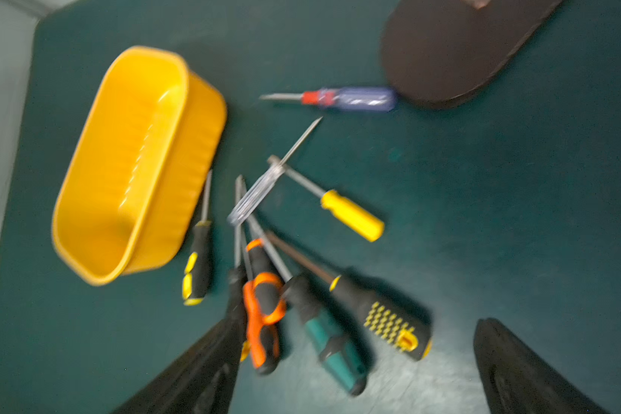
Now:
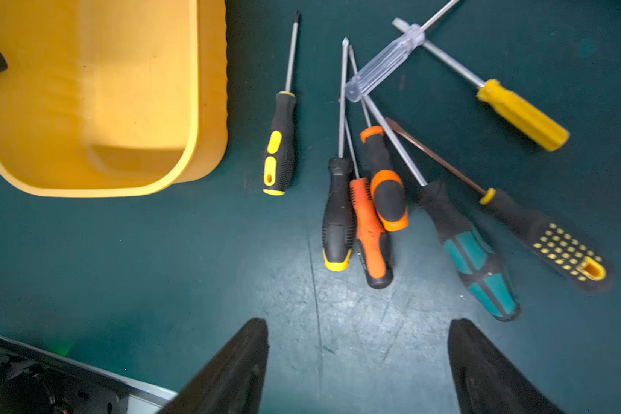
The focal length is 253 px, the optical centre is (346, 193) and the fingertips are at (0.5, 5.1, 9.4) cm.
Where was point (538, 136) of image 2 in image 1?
[360, 231]
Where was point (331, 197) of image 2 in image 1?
[230, 300]
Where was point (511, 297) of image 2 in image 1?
[352, 372]
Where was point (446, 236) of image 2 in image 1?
[303, 323]
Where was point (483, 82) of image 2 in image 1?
[324, 193]
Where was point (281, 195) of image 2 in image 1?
[200, 301]
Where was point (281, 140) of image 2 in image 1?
[196, 259]
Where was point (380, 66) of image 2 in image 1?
[251, 196]
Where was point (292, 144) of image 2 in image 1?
[208, 259]
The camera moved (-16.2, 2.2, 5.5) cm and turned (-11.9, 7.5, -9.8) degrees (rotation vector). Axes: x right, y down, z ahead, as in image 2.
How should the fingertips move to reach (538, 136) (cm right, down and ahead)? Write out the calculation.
In image 1: (360, 231)
Lens distortion: small
With the camera's turn undone = (360, 231) rotated by (11.9, -7.5, 9.8) degrees = (325, 177)
Parallax in x = 325 − 538 = -213 px
Pixels from centre = 325 − 346 = -21 px
Depth = (focal length × move right − pixels from centre × move ahead) / parallax = (253 × (-16.2) − (-21) × 5.5) / (-213) = (-4098.6 − (-115.5)) / (-213) = -3983.1 / (-213) = 18.7 cm
Right of the camera ≈ 14.2 cm
Down from the camera ≈ -3.9 cm
From the fingertips = (right, down, depth) − fingertips = (14.2, -3.9, 18.7) − (0.5, 5.1, 9.4) = (13.7, -9.0, 9.3) cm
Between the fingers? no
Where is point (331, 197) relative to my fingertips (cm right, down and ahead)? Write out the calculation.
In image 1: (230, 300)
Lens distortion: small
With the camera's turn undone = (230, 300) rotated by (11.9, -7.5, 9.8) degrees = (183, 224)
Parallax in x = 183 − 331 = -148 px
Pixels from centre = 183 − 346 = -163 px
Depth = (focal length × move right − pixels from centre × move ahead) / parallax = (253 × (-16.2) − (-163) × 5.5) / (-148) = (-4098.6 − (-896.5)) / (-148) = -3202.1 / (-148) = 21.6 cm
Right of the camera = (x − centre x) × depth / focal length = (331 − 346) × 21.6 / 253 = -1.3 cm
Down from the camera = (y − centre y) × depth / focal length = (197 − 193) × 21.6 / 253 = 0.3 cm
From the fingertips = (right, down, depth) − fingertips = (-1.3, 0.3, 21.6) − (0.5, 5.1, 9.4) = (-1.8, -4.8, 12.2) cm
Between the fingers? no
